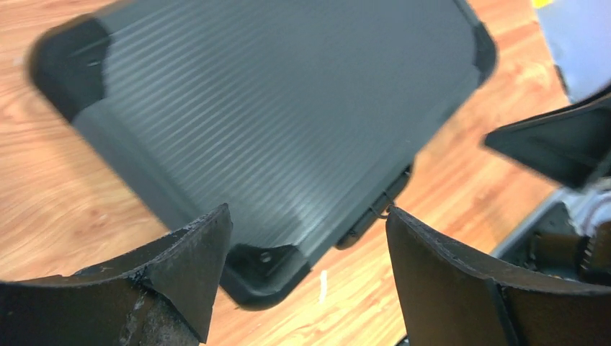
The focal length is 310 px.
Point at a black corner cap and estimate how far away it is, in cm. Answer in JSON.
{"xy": [70, 48], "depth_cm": 16.9}
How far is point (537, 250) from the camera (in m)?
0.440
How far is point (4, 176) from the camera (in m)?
0.228
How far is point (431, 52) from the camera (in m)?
0.270
